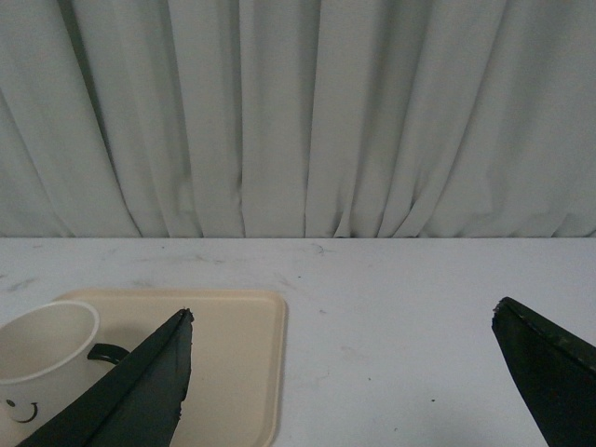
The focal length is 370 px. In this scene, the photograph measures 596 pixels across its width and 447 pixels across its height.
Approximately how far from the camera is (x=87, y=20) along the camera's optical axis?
450mm

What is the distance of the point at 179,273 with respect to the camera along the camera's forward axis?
0.555 metres

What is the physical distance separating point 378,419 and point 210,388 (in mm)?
169

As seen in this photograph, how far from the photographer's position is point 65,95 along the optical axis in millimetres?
488

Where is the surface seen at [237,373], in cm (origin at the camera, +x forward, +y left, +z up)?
(39.4, 6.5, -15.5)

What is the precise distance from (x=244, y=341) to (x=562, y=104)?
0.512 metres

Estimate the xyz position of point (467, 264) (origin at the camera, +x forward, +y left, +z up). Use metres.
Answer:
(0.567, -0.259, -0.055)

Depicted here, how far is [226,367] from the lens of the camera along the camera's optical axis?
40.1cm

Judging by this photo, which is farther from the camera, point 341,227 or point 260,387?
point 341,227

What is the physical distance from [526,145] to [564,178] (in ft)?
0.299

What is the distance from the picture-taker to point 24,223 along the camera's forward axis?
0.631 metres

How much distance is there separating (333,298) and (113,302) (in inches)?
11.74

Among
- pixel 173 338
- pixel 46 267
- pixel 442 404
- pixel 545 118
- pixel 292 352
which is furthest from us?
pixel 46 267

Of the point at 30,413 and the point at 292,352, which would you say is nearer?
the point at 30,413

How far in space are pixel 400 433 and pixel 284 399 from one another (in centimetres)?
11.4

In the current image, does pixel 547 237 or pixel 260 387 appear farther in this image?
pixel 547 237

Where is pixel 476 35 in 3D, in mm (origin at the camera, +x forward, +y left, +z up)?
(438, -212, 229)

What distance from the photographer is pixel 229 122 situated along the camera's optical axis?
50.1cm

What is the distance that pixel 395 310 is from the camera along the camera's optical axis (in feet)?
1.581

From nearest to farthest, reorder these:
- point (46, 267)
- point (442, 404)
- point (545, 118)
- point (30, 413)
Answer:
point (30, 413) < point (442, 404) < point (545, 118) < point (46, 267)

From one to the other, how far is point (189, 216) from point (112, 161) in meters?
0.143

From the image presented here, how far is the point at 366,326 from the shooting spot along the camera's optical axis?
0.457m

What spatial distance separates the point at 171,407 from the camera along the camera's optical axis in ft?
0.280
